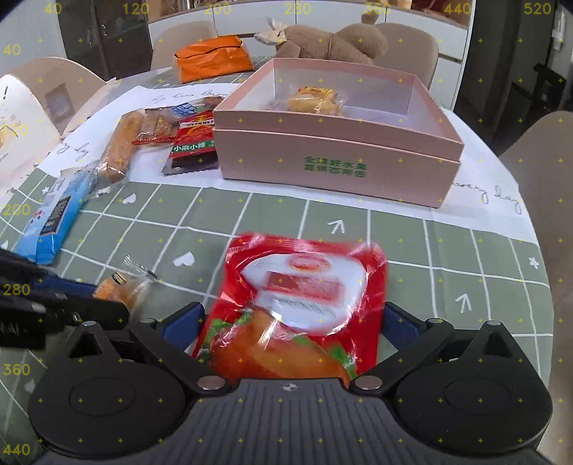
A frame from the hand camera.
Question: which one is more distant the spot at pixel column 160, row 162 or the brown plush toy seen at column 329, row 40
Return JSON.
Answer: {"answer": "brown plush toy seen at column 329, row 40"}

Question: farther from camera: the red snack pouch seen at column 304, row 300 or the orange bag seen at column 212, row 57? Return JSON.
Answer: {"answer": "orange bag"}

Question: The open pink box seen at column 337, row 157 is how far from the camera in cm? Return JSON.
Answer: {"answer_cm": 19}

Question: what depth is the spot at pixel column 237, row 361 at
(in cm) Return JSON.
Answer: {"answer_cm": 10}

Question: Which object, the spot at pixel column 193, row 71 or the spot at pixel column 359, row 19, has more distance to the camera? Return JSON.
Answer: {"answer": "spot at pixel column 359, row 19"}

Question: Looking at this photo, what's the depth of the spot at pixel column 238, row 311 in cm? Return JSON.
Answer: {"answer_cm": 12}

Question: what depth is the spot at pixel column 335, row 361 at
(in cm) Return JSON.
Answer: {"answer_cm": 11}

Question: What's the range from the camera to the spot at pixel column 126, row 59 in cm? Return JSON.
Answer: {"answer_cm": 113}

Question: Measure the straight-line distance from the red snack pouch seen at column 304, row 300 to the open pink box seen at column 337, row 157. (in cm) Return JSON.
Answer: {"answer_cm": 12}

